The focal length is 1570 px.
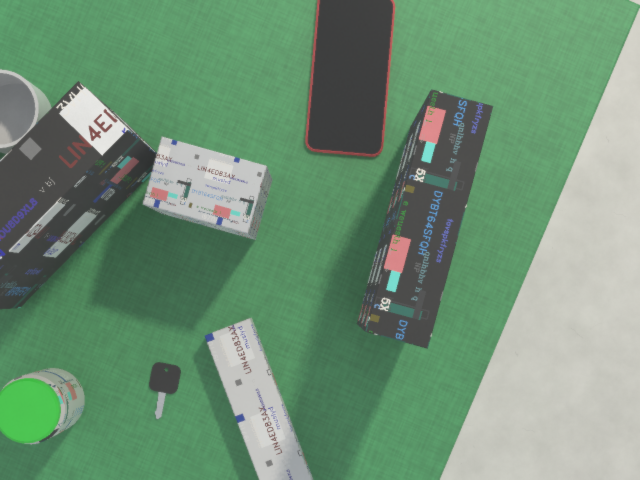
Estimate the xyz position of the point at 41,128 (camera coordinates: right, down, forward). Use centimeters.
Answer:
(-21.4, -8.6, 121.0)

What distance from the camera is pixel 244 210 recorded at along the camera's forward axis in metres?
1.327

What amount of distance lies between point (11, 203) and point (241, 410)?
34.4 centimetres

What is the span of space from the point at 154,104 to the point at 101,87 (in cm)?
5.3

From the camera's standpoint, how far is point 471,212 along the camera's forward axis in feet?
4.894

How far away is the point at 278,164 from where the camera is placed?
4.899 feet

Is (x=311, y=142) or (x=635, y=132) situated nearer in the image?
(x=311, y=142)

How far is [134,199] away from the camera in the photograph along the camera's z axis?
58.74 inches

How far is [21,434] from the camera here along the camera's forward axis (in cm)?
134.5

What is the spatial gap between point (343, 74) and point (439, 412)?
33.2 cm

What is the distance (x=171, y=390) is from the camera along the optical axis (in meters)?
1.483

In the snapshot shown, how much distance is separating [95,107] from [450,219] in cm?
28.7

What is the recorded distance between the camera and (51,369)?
145.7cm

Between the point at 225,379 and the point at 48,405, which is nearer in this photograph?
the point at 48,405

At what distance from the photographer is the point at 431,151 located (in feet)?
3.981

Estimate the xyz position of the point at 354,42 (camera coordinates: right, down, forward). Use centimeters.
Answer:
(3.3, -18.7, 148.9)
